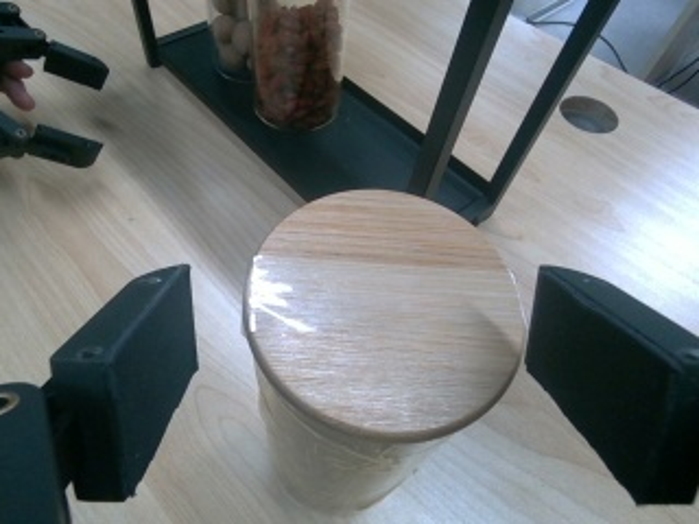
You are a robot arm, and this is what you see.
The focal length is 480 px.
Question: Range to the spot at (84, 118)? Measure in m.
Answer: About 0.344 m

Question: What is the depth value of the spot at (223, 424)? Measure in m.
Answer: About 0.232 m

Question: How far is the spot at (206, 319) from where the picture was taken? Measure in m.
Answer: About 0.264 m

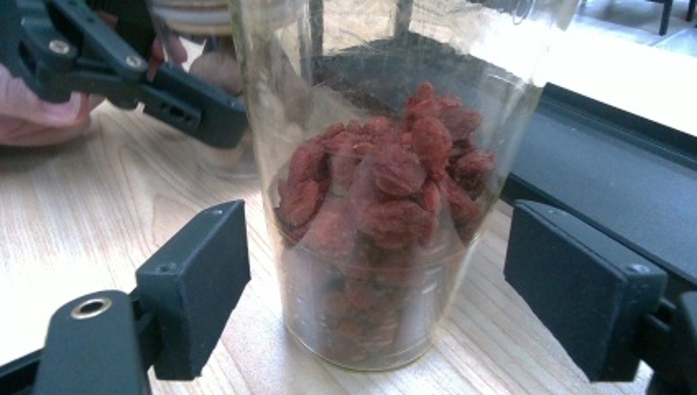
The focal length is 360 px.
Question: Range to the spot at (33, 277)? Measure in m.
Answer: About 0.160 m

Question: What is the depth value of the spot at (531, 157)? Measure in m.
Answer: About 0.201 m

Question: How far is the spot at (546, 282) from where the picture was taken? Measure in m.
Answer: About 0.084 m

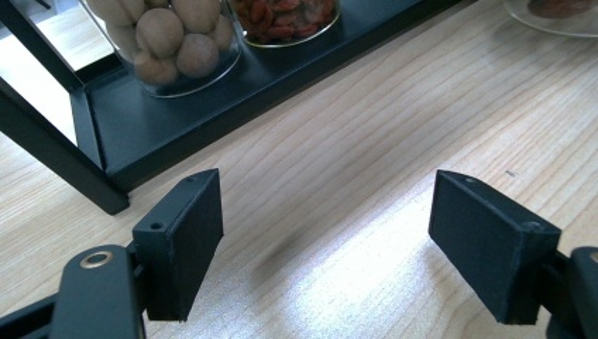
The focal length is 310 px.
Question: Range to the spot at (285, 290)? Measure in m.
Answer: About 0.123 m

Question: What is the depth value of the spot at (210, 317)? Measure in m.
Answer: About 0.123 m

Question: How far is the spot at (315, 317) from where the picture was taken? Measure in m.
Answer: About 0.115 m

